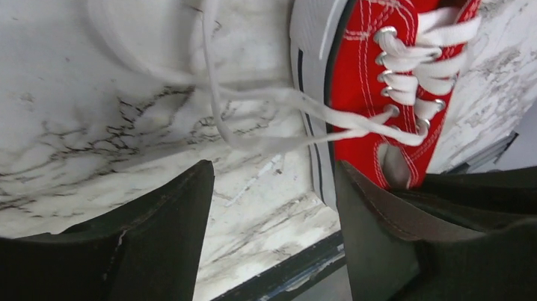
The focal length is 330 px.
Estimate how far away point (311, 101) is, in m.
0.16
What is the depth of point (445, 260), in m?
0.05
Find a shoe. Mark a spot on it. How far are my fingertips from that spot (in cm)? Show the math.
Where the fingertips would meet: at (273, 166), depth ~ 14.9 cm
Shoe: at (385, 19), depth ~ 12.7 cm
Ahead = object depth - fingertip depth = 12.7 - 14.9 = -2.2 cm
Right of the fingertips ~ 4.5 cm
Down from the fingertips ~ -6.1 cm
Distance = sqrt(ahead**2 + right**2 + down**2) = sqrt((-2.2)**2 + 4.5**2 + (-6.1)**2) = 7.9 cm
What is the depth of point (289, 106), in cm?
18.4
